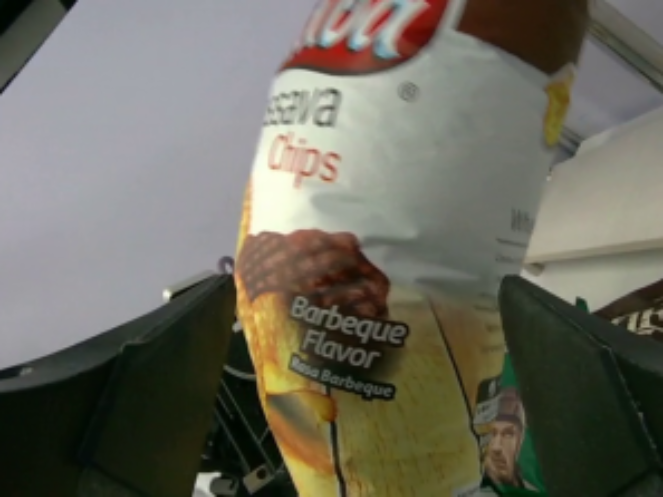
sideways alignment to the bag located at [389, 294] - right 0.7 cm
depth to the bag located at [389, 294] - 14.0 cm
